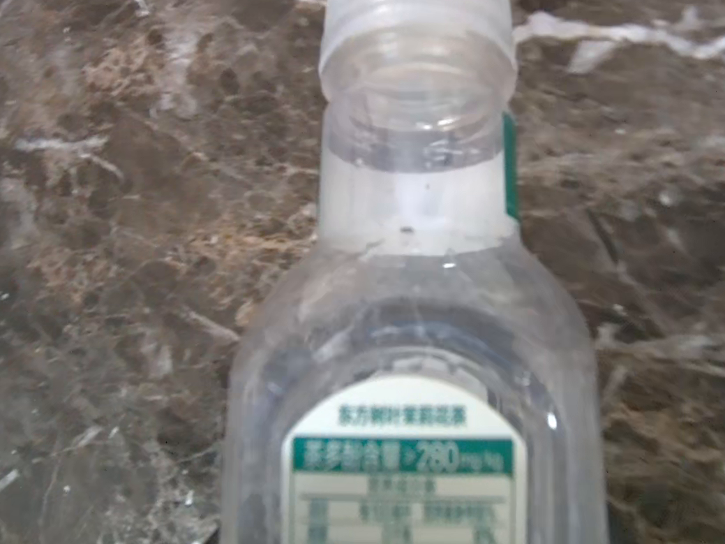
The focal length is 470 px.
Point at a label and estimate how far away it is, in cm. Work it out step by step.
Position in the image: (405, 482)
Opposite edges: (282, 523), (525, 523)
Size in pixels = 525 - 282 = 243 px
Physical size ≈ 3.1 cm
Depth = focal length × physical size / size in pixels = 470 × 3.1 / 243 = 6.0 cm
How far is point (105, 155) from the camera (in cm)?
17.8
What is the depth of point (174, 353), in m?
0.157
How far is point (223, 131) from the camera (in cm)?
16.4
